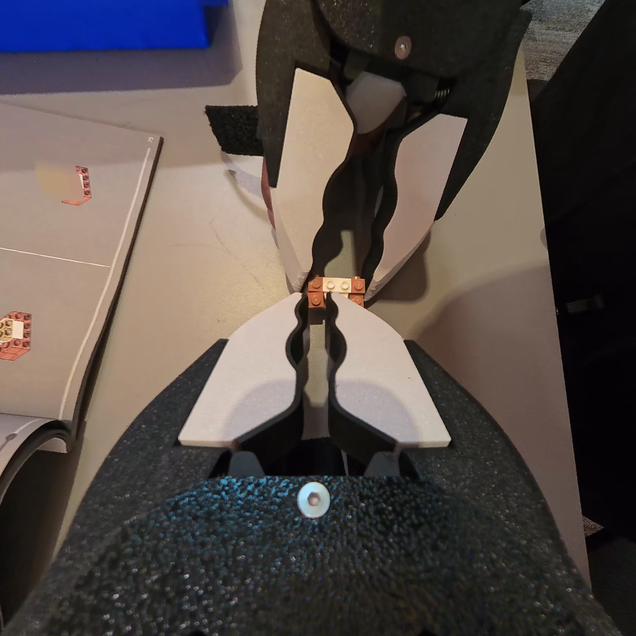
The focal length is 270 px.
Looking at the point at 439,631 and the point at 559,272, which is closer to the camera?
the point at 439,631

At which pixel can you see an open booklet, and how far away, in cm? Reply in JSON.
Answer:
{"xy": [69, 261], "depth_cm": 15.7}

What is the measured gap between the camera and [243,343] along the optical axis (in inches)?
3.63

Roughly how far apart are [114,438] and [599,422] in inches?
11.68

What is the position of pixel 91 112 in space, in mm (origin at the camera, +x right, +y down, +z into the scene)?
(-149, -135, 176)

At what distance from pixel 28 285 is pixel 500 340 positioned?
0.289 metres

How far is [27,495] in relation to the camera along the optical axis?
13.8cm

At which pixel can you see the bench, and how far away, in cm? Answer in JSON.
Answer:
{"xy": [192, 261], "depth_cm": 16.7}

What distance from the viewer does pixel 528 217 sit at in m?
0.195

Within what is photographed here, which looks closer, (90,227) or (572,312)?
(90,227)

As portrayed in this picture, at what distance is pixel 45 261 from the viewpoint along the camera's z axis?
6.11 inches

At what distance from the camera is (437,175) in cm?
11.9

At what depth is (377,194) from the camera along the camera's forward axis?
18.6cm

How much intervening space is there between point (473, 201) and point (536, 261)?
0.202 feet

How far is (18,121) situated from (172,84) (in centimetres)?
9.7

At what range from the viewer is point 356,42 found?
0.296 ft

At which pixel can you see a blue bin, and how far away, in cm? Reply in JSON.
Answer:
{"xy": [103, 24], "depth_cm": 16.7}

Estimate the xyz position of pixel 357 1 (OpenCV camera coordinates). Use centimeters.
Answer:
(1.3, -10.1, 8.5)

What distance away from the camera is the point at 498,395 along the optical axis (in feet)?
0.563

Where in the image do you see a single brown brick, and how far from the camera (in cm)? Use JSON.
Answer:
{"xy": [316, 301], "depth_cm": 14.2}
